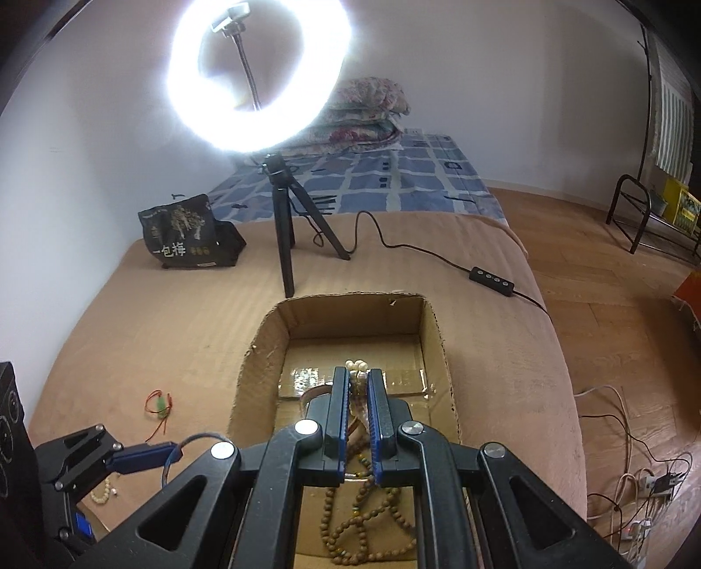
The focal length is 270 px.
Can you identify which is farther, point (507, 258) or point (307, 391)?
point (507, 258)

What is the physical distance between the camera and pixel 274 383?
268 millimetres

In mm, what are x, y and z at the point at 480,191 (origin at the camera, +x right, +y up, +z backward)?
(346, 305, -623)

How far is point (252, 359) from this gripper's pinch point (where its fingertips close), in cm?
15.1

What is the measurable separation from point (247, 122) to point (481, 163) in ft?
4.93

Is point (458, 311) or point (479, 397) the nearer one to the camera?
point (479, 397)

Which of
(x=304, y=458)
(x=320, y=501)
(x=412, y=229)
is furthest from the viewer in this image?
(x=412, y=229)

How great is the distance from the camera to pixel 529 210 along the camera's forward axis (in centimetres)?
118.3

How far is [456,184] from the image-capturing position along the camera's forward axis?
2.209ft

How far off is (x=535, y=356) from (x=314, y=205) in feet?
1.19

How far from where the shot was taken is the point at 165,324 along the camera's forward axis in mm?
375

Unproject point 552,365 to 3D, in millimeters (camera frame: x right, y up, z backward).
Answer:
(246, -75, -259)

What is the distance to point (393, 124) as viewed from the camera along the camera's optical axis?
865 mm

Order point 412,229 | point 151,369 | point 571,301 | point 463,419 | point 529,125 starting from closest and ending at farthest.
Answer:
point 463,419 → point 151,369 → point 412,229 → point 571,301 → point 529,125

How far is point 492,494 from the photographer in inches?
1.93

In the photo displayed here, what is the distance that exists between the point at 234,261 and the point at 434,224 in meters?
0.38

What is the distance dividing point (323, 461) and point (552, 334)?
0.36 metres

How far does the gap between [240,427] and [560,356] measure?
0.37 m

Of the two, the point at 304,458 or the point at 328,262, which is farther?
the point at 328,262

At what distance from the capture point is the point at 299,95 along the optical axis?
0.726 feet

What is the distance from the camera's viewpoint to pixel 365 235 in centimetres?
48.0

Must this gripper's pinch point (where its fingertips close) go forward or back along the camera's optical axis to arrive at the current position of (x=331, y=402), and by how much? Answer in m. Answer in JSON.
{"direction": "back", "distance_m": 0.038}

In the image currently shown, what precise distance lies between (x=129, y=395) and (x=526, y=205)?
176.2 cm

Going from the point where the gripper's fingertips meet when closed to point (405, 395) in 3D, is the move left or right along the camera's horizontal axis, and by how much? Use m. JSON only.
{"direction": "right", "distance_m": 0.051}

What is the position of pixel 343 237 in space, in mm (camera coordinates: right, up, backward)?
(-17, 123, -485)

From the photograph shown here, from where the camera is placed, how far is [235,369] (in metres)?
0.30

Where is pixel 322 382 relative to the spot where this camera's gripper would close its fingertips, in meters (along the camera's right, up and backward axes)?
(-0.032, -0.046, -0.144)
